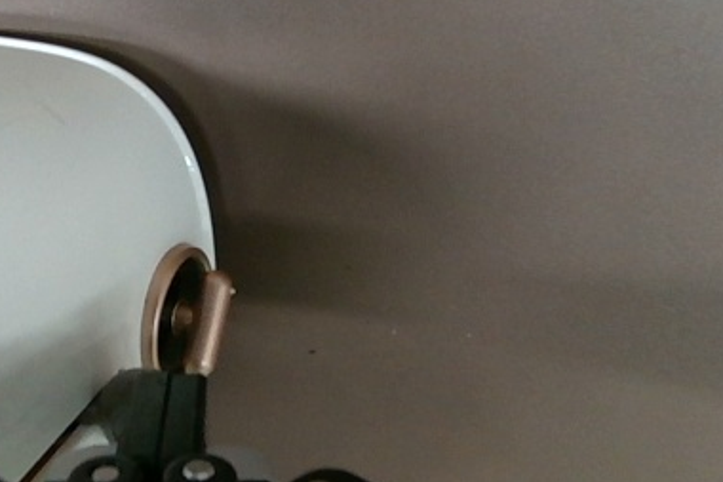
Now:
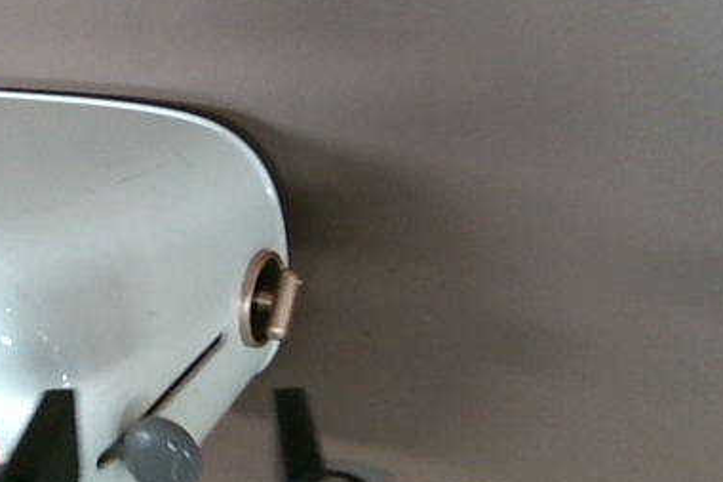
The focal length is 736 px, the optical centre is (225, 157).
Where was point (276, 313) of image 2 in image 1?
[198, 341]
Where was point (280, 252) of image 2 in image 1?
[204, 246]
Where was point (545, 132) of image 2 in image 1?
[588, 68]
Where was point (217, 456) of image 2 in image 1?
out of view
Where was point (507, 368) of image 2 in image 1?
[518, 400]
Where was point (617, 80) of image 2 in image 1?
out of view
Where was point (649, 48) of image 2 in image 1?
out of view
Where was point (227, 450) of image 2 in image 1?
out of view
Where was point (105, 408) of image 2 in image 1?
out of view
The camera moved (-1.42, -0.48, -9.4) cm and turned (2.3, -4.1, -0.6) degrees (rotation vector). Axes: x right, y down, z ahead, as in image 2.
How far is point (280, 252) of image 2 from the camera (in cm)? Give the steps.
Match in image 1: (204, 246)
Lens distortion: small
With the camera's turn undone = (204, 246) rotated by (-2.3, 4.1, 0.6) degrees = (256, 276)
Shift in x = 256 - 280 = -24 px
Pixels from centre = 256 - 225 = 31 px
Depth = (focal length × move right - pixels from centre × move ahead) / shift = (736 × (-1.42) - 31 × (-9.4)) / (-24) = (-1045.12 - (-291.4)) / (-24) = -753.72 / (-24) = 31.4 cm
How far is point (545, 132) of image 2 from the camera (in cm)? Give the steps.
Match in image 1: (588, 68)
Lens distortion: small
With the camera's turn undone = (588, 68) rotated by (-2.3, 4.1, 0.6) degrees = (655, 99)
Shift in x = 655 - 545 = 110 px
Pixels from centre = 655 - 225 = 430 px
Depth = (focal length × move right - pixels from centre × move ahead) / shift = (736 × (-1.42) - 430 × (-9.4)) / 110 = (-1045.12 - (-4042)) / 110 = 2996.88 / 110 = 27.2 cm
